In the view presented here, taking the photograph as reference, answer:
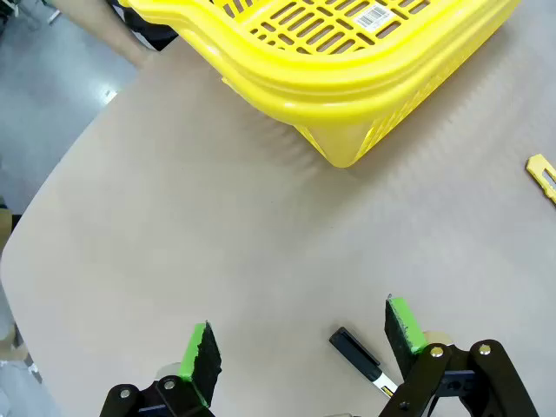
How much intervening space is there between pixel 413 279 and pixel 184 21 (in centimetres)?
24.1

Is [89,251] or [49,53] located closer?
[89,251]

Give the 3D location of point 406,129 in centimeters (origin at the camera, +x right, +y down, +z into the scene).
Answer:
(10.9, -6.8, 24.2)

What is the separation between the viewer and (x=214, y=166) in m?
0.272

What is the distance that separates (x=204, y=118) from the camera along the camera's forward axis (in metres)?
0.281

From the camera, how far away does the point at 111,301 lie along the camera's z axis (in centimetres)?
27.6

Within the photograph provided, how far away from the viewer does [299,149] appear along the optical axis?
25.9cm

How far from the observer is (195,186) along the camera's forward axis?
10.75 inches

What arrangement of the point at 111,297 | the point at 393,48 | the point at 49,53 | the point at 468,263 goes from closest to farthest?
the point at 393,48 → the point at 468,263 → the point at 111,297 → the point at 49,53

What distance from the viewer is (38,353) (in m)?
0.292

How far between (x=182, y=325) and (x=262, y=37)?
0.931 feet

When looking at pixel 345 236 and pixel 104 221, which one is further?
pixel 104 221

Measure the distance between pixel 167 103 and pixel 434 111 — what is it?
25.4cm

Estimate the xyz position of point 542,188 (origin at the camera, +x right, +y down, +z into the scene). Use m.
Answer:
(0.239, -0.020, 0.209)

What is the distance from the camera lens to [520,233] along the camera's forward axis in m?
0.209

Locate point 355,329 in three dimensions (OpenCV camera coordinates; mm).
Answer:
(62, 92, 229)

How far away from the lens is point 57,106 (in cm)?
156.7

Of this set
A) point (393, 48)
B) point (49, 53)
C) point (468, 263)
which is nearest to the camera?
point (393, 48)

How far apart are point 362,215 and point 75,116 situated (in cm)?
185.0

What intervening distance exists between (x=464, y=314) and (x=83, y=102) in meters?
1.945

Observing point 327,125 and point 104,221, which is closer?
point 327,125

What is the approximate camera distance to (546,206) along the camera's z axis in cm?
20.6

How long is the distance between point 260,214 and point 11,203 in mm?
2147
